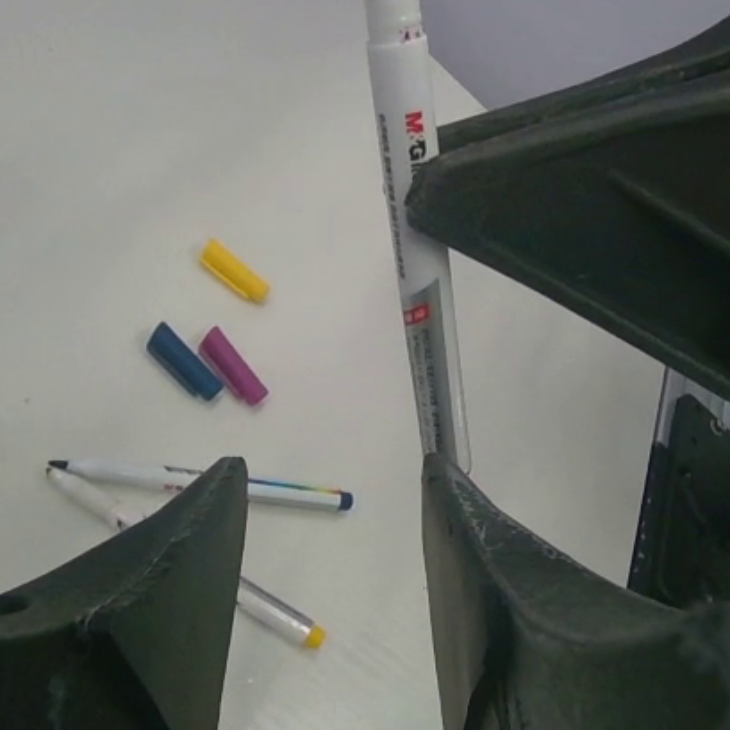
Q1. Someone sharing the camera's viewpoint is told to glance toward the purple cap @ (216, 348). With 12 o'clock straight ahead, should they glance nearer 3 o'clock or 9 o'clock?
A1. 9 o'clock

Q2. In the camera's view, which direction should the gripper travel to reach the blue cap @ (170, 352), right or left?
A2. left

